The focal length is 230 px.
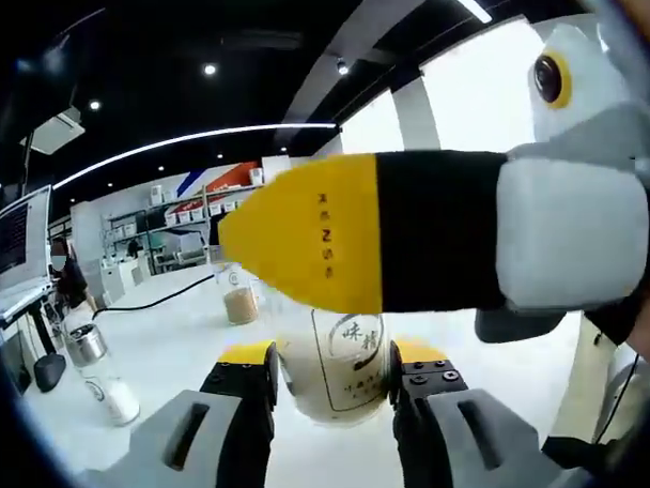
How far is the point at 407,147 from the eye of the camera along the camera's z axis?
2697 mm

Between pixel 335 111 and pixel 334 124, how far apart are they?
10.21 inches

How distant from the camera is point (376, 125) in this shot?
3195 mm

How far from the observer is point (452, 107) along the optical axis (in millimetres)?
1934

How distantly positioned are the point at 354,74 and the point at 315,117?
57.55 inches

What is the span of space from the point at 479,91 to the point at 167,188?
5.913 meters

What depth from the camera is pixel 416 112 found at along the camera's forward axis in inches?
93.61

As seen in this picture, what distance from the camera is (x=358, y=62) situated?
2.215m

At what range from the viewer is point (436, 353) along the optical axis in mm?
82

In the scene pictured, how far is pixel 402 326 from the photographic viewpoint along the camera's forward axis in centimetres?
23.9

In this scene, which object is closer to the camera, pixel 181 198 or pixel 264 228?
pixel 264 228

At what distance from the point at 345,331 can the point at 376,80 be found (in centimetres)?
366.5

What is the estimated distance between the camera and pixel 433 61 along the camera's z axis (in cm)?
187.2

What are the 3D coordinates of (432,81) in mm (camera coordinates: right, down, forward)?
(1322, -2043, 2038)

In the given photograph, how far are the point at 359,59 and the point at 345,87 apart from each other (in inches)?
29.92

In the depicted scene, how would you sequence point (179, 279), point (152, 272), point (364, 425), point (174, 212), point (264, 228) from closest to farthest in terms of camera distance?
point (264, 228) → point (364, 425) → point (179, 279) → point (152, 272) → point (174, 212)

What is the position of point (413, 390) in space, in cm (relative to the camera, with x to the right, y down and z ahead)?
(3.0, 5.1, 6.2)

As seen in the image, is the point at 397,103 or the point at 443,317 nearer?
the point at 443,317

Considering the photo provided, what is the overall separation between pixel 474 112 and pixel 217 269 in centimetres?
268.0

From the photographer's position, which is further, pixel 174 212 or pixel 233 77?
pixel 174 212

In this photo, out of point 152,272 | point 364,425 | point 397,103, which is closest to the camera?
point 364,425

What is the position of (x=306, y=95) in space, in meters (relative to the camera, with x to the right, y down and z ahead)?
(-0.312, -2.278, 2.918)

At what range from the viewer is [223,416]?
4.8cm
